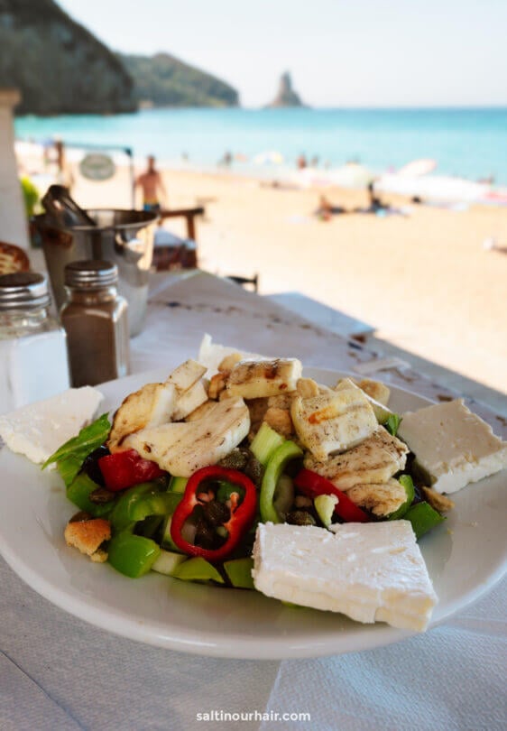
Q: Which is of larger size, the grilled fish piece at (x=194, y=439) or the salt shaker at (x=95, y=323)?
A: the salt shaker
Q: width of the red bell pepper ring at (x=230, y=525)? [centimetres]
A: roughly 4.8 cm
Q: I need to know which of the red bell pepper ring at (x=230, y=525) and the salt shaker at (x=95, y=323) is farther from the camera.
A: the salt shaker
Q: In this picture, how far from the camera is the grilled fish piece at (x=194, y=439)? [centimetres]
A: roughly 50.3 cm
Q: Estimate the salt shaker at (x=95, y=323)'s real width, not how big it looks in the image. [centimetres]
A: roughly 5.0 cm
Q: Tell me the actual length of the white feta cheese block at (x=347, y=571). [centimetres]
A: roughly 8.2 cm
